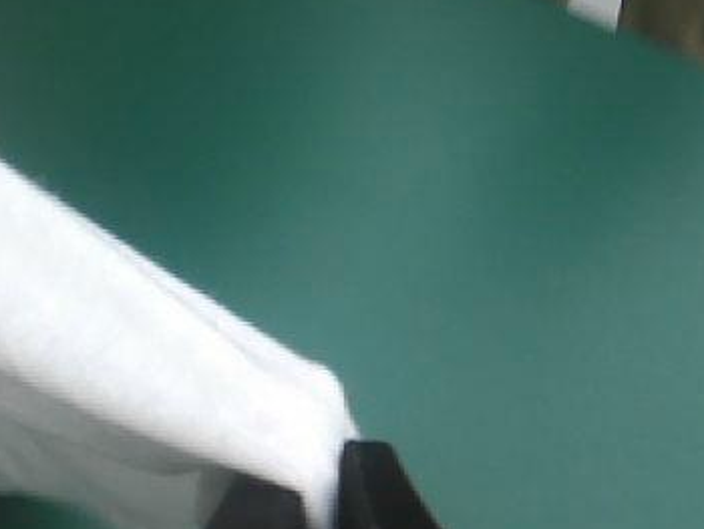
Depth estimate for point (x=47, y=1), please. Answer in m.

Close to 0.523 m.

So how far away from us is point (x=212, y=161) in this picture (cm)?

Looks like 48.5 cm.

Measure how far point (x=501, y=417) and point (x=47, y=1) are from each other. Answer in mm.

The distance is about 319 mm.

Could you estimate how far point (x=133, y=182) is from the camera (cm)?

Somewhere near 47.2 cm.

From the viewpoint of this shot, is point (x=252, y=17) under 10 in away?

No

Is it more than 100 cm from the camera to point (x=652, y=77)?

No

